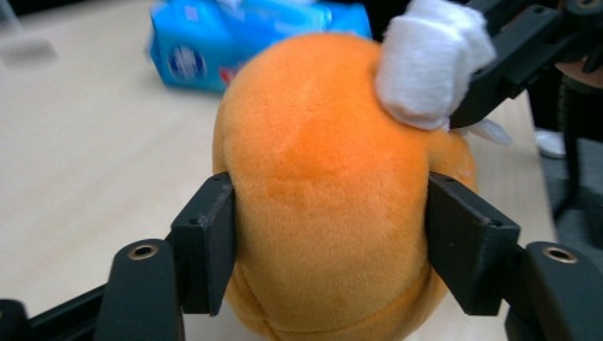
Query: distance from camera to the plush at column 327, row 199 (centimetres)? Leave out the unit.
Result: 7.6
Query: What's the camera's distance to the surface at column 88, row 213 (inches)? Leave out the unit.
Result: 7.4
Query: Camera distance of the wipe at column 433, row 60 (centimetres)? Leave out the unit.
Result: 8.4
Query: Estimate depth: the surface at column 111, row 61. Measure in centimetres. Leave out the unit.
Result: 33.5
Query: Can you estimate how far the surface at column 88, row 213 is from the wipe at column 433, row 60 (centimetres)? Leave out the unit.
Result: 20.5
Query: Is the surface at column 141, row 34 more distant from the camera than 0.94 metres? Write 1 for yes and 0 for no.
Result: 0
